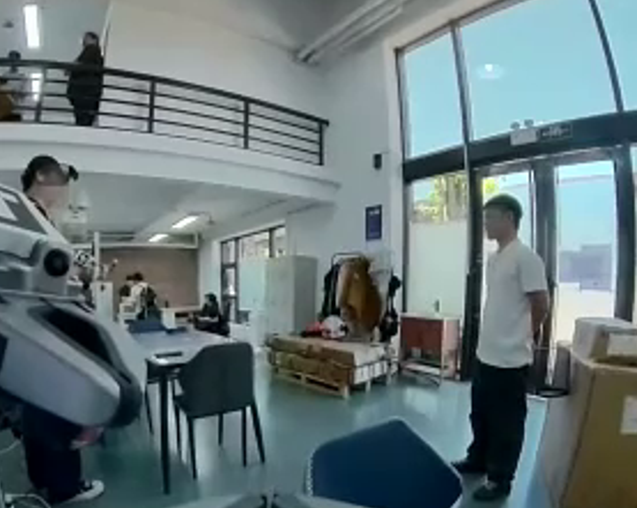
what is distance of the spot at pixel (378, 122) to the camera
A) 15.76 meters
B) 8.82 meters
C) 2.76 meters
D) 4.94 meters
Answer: D
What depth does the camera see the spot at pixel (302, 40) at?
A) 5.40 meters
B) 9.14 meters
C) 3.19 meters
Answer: A
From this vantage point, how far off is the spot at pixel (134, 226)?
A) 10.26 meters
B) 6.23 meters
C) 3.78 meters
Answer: B
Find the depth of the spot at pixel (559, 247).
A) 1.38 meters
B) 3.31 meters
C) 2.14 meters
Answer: B
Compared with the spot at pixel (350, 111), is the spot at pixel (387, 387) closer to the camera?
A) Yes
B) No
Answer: A
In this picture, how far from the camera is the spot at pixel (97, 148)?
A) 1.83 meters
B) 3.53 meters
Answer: B
